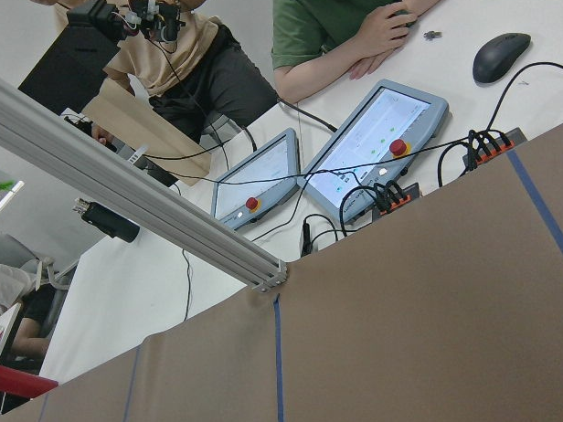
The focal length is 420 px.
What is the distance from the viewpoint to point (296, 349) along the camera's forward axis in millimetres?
613

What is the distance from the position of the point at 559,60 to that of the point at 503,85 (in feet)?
0.288

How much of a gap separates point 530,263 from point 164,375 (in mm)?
646

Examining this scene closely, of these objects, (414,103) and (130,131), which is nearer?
(414,103)

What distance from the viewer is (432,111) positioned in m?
0.767

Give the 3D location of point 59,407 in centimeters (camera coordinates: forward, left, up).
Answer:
(101.5, 53.3, -47.4)

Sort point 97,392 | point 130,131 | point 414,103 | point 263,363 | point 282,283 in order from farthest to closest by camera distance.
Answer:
point 130,131, point 97,392, point 414,103, point 282,283, point 263,363

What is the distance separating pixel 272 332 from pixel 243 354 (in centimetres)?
6.5

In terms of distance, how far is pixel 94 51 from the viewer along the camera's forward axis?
105.3cm

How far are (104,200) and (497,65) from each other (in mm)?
677

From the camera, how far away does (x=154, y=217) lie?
569mm

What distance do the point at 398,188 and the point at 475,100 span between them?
22.9cm

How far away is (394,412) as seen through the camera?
47.3 centimetres

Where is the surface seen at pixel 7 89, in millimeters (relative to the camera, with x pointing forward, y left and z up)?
(440, 285, 126)

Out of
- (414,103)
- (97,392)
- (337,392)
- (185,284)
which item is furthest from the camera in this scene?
(185,284)

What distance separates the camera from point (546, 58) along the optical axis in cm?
70.0

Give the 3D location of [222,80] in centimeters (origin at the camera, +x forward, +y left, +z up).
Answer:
(149.8, 20.8, 46.1)

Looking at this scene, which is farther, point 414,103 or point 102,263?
point 102,263

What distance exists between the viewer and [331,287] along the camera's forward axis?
2.056ft

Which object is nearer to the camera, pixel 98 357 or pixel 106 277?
pixel 98 357

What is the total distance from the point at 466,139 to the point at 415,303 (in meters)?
0.343

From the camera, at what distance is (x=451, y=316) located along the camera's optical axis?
1.585ft

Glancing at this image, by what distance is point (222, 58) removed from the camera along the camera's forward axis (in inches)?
60.27
